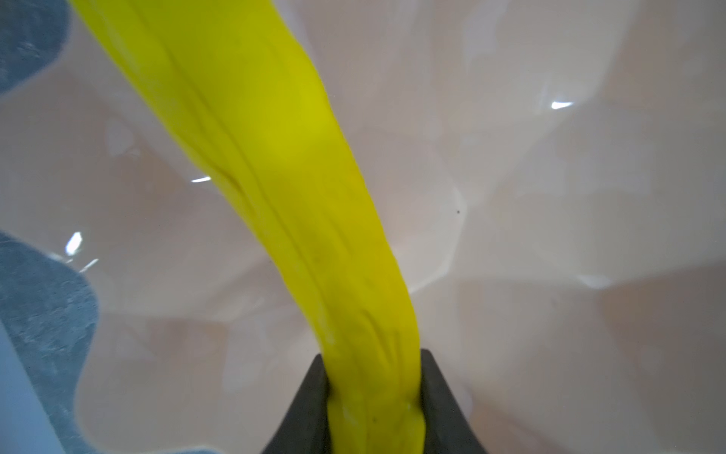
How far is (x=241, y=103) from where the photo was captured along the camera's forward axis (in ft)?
0.186

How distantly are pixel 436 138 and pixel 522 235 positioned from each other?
2.04 inches

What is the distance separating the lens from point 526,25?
0.077m

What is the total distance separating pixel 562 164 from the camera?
0.091m

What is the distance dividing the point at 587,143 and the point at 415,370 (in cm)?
9.0

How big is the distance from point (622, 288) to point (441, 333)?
71mm

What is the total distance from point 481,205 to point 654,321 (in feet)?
0.215

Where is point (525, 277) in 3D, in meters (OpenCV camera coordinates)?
(0.067, 0.021, 0.108)

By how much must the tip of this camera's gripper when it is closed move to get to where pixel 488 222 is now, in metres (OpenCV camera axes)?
(0.054, -0.051, 0.018)

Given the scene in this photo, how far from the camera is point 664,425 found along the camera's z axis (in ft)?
0.273

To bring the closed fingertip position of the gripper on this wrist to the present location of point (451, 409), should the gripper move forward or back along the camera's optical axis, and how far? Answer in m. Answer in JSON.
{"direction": "back", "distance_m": 0.027}

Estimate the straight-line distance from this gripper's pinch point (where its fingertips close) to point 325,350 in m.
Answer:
0.022

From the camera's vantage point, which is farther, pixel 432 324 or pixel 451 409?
pixel 432 324

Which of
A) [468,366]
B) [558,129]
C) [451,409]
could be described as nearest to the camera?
[451,409]

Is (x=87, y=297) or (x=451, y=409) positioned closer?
(x=451, y=409)

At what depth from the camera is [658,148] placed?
76 millimetres

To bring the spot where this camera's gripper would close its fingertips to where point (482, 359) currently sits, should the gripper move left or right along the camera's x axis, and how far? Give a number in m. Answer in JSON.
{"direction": "right", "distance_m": 0.051}

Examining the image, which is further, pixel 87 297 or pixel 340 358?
pixel 87 297

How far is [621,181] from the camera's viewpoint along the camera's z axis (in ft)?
0.273

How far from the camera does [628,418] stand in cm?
8.8

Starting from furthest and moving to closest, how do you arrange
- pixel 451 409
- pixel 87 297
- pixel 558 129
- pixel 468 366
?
pixel 87 297 > pixel 468 366 > pixel 558 129 > pixel 451 409

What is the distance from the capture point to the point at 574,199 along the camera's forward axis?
0.092 meters

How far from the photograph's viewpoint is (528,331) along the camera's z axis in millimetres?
108

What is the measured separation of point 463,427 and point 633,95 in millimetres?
99

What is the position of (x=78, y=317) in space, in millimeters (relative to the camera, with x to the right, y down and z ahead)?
(-205, 62, 181)

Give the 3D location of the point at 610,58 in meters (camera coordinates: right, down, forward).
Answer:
(0.071, -0.045, 0.074)
